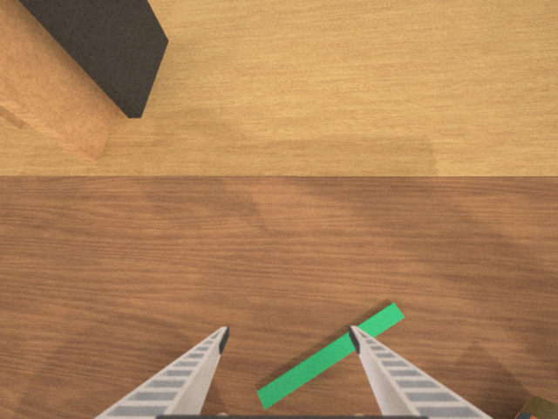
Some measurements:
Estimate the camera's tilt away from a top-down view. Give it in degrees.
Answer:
24
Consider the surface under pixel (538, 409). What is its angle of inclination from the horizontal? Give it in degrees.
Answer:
83
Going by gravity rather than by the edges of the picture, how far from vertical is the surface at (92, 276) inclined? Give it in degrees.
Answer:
90
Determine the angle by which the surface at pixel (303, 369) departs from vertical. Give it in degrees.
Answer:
89
